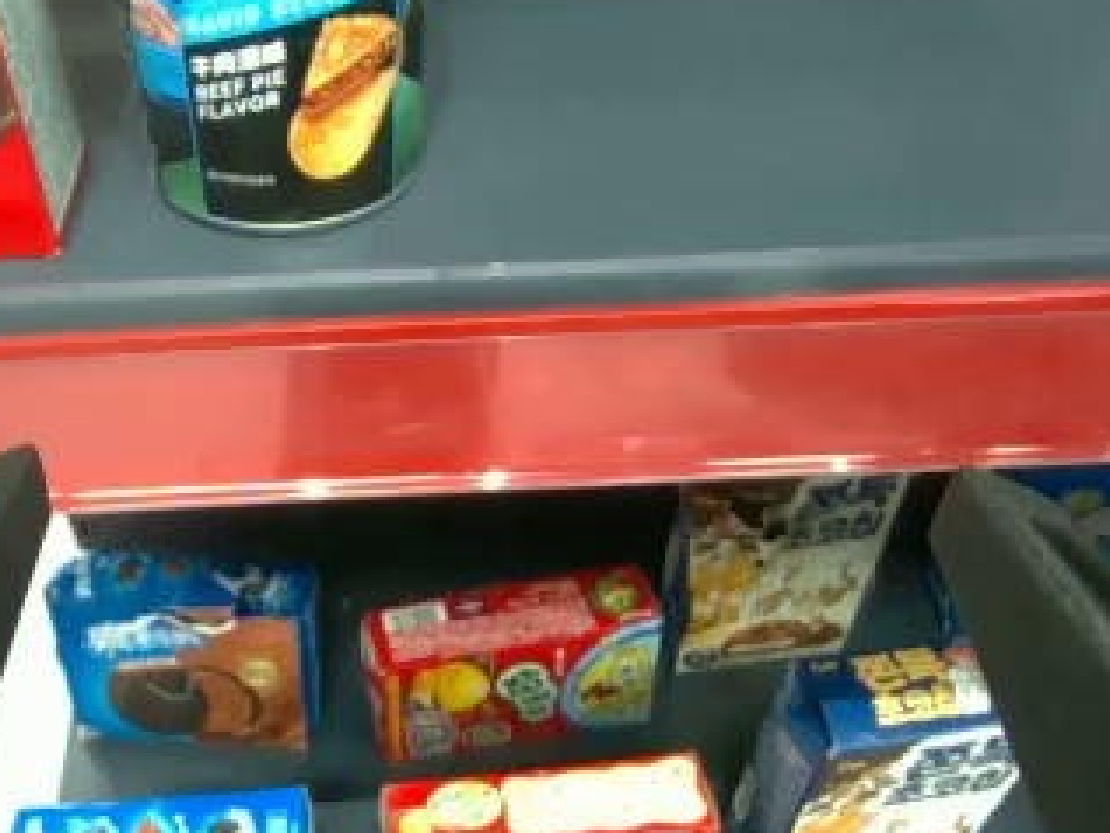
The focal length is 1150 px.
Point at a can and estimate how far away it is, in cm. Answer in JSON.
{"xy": [271, 1], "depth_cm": 22.8}
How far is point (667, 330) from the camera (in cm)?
25.0
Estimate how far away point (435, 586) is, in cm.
60.3
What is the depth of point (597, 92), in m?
0.30
